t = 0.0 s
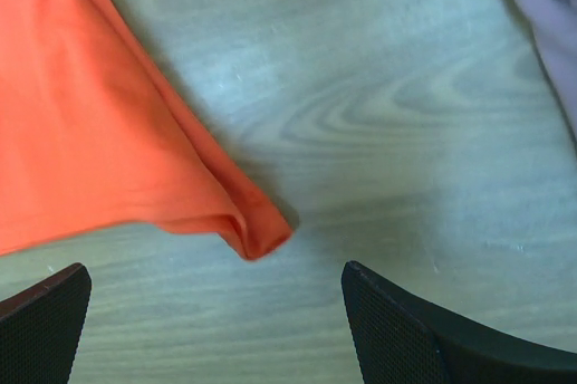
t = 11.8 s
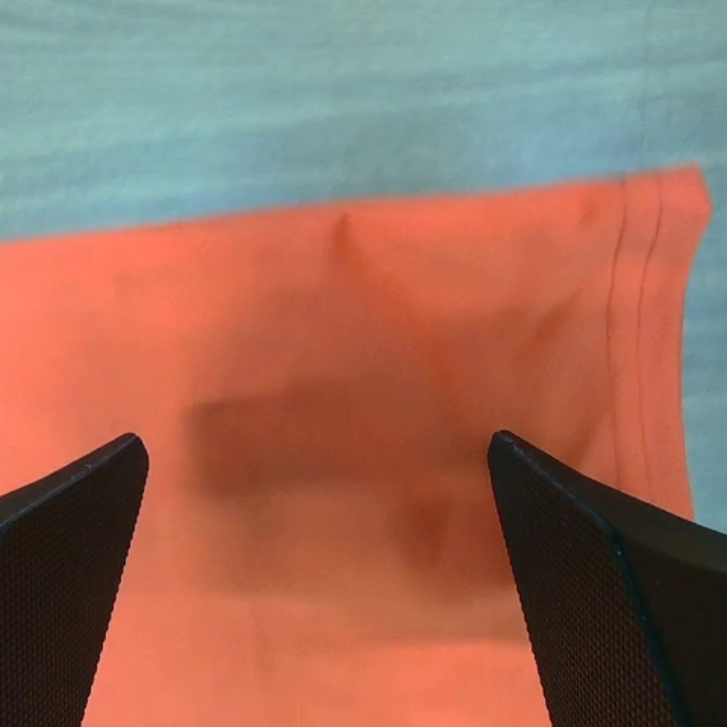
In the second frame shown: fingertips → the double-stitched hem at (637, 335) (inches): 3.3
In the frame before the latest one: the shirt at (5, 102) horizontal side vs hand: left
